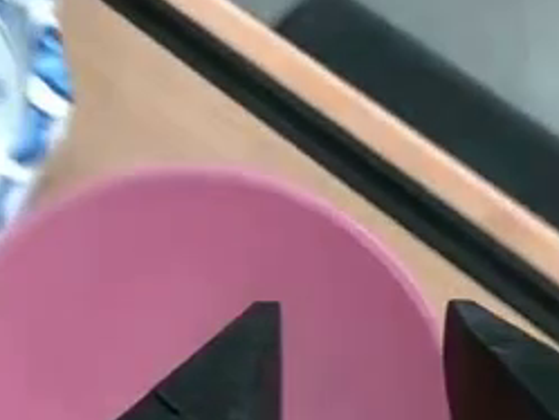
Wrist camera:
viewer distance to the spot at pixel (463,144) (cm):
69.5
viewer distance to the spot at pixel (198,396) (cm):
7.5
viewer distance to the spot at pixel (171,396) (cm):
7.5
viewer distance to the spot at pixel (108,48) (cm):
30.9
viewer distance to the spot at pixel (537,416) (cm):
7.4
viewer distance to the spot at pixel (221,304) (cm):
21.6
